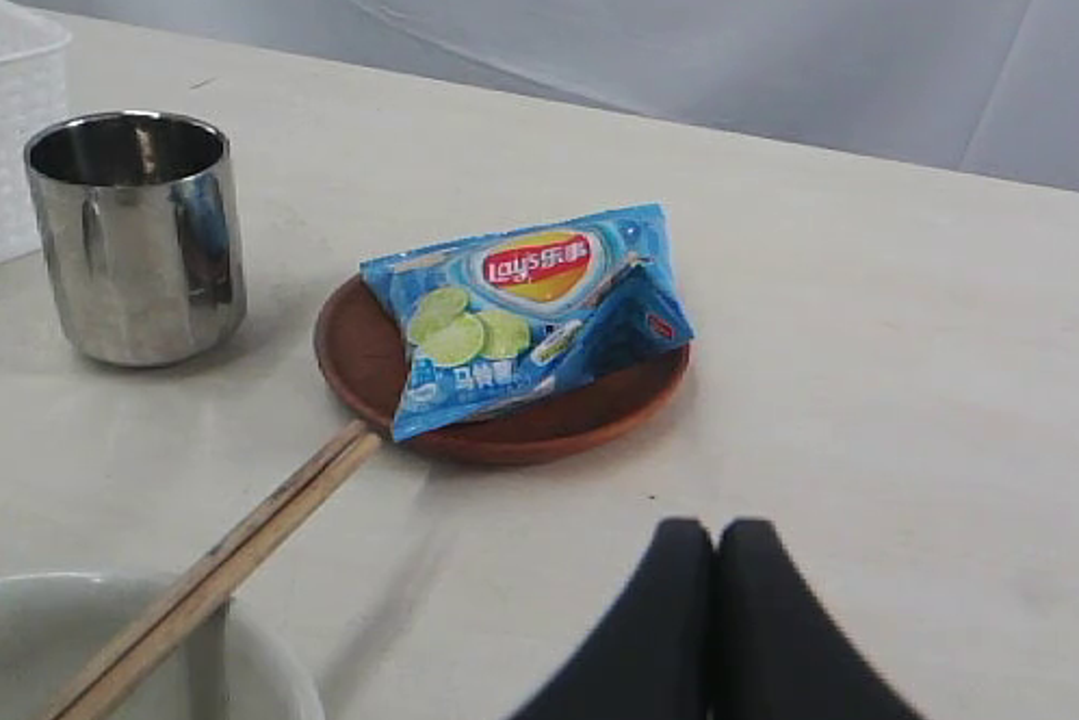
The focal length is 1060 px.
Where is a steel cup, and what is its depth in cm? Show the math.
Pixel: (137, 235)
Edge pixels: (120, 114), (158, 367)
Apparent size = sqrt((158 - 120)^2 + (367 - 114)^2) = 256 px
Physical size ≈ 9.9 cm
Depth = focal length * physical size / apparent size = 1060 * 9.9 / 256 = 41.0 cm
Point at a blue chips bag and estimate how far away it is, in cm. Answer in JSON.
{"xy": [527, 311], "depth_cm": 39.6}
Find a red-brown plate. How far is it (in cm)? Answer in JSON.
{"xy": [527, 419], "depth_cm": 40.9}
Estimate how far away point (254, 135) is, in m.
0.597
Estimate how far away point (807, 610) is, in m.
0.095
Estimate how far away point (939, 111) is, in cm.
90.9
